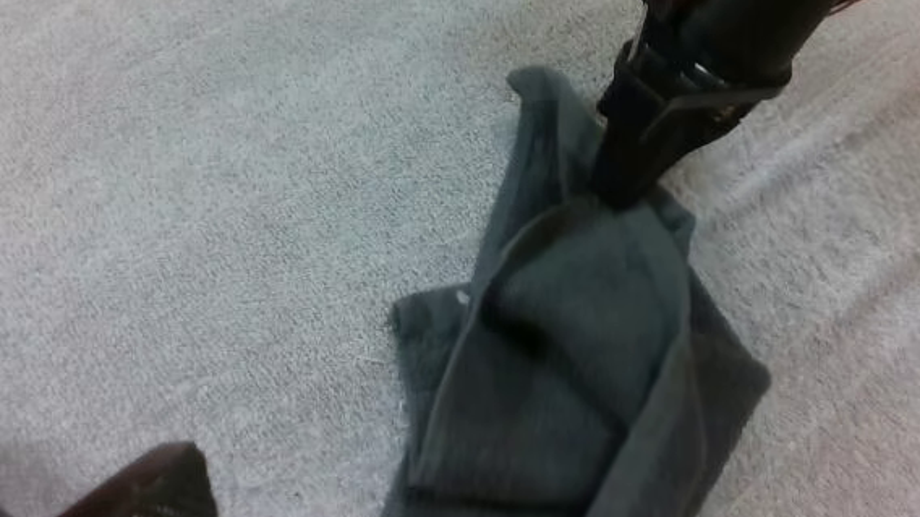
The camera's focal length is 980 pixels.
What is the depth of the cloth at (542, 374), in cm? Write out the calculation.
Physical size: about 15.2 cm
Edges: (398, 303), (724, 464)
Size in the image = sqrt((724 - 398)^2 + (464 - 303)^2) = 364 px
Distance from the camera = focal length * physical size / size in the image = 980 * 15.2 / 364 = 40.9 cm
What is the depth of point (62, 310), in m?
0.408
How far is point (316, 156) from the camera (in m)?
0.464
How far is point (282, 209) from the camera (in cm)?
44.6
